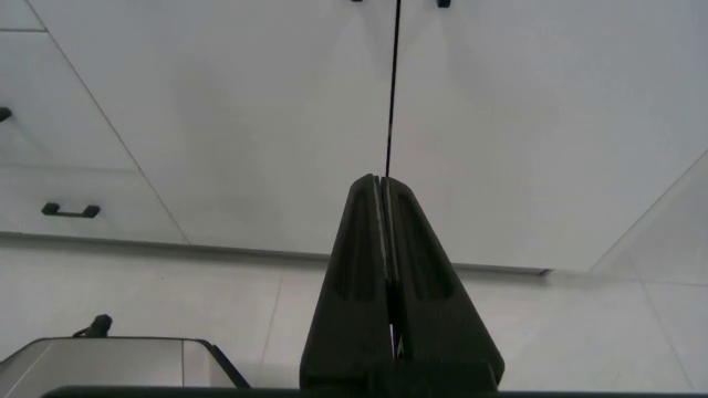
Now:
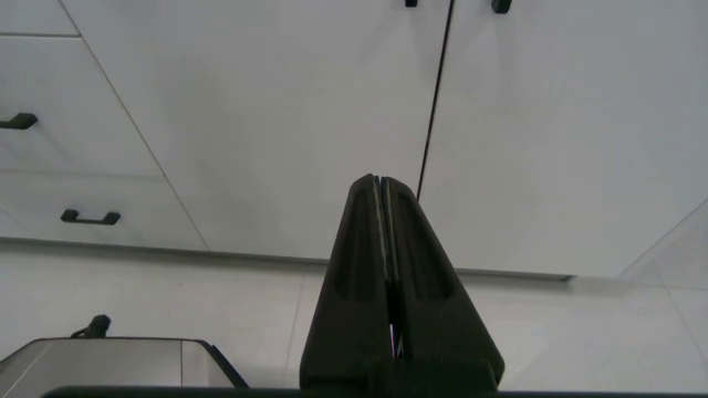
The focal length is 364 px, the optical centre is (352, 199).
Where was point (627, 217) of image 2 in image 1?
[593, 210]
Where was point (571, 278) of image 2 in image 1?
[548, 271]
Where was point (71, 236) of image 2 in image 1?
[52, 229]
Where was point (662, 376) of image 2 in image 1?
[632, 367]
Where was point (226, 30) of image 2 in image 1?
[187, 25]
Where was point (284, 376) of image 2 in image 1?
[260, 371]
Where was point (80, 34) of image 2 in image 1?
[46, 29]
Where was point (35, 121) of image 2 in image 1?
[10, 114]
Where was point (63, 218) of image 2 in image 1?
[44, 211]
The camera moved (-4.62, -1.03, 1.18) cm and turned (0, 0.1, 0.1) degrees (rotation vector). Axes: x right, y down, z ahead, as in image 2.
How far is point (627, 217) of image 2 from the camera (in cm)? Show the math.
Same point in image 1: (593, 210)
Lens distortion: small
Without the rotation = (593, 210) rotated by (0, -0.1, -0.1) degrees = (592, 210)
Shift in x = 592 - 627 = -35 px
Pixels from centre = 592 - 352 = 240 px
Depth = (focal length * move right - pixels from centre * move ahead) / shift = (364 * (-4.62) - 240 * 1.18) / (-35) = (-1681.68 - 283.2) / (-35) = -1964.88 / (-35) = 56.1 cm
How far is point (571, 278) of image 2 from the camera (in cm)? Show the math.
Same point in image 1: (548, 271)
Lens distortion: small
Without the rotation = (548, 271) rotated by (0, -0.1, -0.1) degrees = (547, 271)
Shift in x = 547 - 571 = -24 px
Pixels from centre = 547 - 352 = 195 px
Depth = (focal length * move right - pixels from centre * move ahead) / shift = (364 * (-4.62) - 195 * 1.18) / (-24) = (-1681.68 - 230.1) / (-24) = -1911.78 / (-24) = 79.7 cm
